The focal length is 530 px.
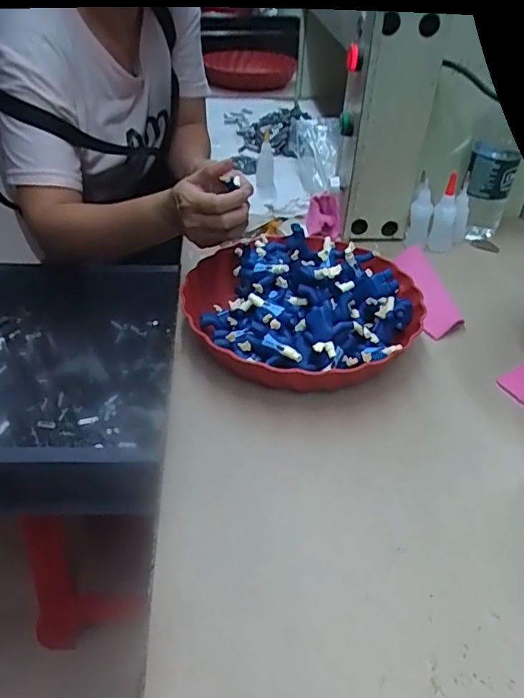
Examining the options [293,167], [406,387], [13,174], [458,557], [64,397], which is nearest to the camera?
[458,557]

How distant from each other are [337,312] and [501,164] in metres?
0.35

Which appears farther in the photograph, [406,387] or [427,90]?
[427,90]

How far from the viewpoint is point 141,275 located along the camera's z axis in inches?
34.84

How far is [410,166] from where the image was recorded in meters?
0.68

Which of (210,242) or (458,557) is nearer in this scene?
(458,557)

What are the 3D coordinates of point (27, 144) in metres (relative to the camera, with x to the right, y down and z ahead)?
(-0.299, -0.261, 0.676)

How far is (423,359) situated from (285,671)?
330 mm

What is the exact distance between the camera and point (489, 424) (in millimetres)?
488

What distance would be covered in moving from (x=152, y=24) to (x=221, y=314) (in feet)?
1.75

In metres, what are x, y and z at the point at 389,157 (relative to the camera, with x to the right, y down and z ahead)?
(0.161, -0.241, 0.668)

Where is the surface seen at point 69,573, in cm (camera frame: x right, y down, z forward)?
(-34.7, 40.5, 95.4)

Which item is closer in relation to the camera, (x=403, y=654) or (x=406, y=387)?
(x=403, y=654)

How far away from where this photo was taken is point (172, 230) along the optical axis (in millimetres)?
619

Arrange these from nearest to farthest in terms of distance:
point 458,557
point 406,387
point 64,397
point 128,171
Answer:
point 458,557 → point 406,387 → point 64,397 → point 128,171

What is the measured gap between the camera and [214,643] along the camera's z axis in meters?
0.33

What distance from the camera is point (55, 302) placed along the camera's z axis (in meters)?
0.92

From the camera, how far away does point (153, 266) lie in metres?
0.89

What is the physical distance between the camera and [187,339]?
0.56 m

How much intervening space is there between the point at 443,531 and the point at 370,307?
9.11 inches

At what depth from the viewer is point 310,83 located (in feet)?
3.91

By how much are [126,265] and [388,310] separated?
492 millimetres

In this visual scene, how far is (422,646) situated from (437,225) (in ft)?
1.76
